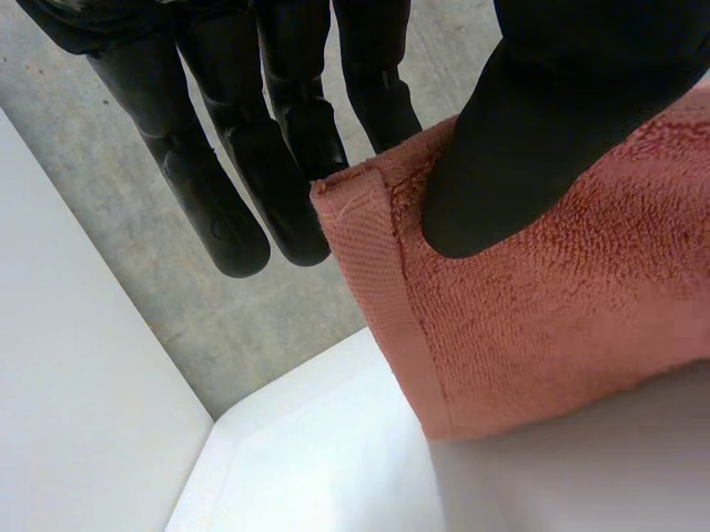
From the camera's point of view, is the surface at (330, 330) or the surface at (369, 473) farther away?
surface at (330, 330)
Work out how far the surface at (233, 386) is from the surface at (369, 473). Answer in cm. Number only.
39.1
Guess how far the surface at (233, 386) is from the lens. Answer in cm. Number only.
67.1
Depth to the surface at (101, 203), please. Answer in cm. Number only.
61.8
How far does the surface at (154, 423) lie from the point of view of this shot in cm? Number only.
51.8
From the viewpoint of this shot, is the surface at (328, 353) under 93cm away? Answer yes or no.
Yes.
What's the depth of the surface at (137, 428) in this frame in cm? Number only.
48.4
